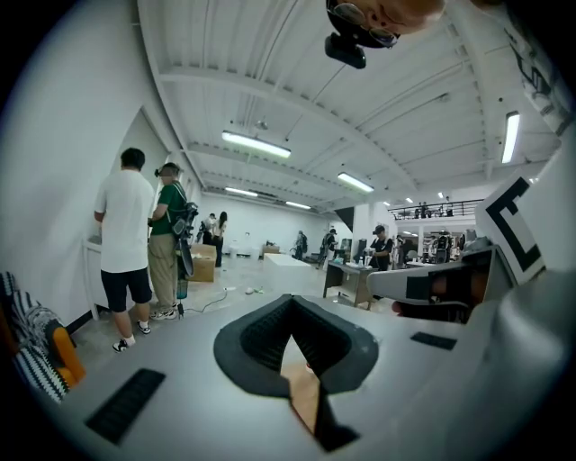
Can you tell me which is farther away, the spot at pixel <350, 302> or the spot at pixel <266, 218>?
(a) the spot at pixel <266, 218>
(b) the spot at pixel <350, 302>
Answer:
(a)
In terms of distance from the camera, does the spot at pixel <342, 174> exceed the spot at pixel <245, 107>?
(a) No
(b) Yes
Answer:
(b)
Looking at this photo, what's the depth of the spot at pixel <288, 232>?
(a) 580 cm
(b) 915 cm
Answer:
(a)
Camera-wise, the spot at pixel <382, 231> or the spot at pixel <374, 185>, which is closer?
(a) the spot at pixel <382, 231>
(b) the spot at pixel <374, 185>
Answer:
(a)
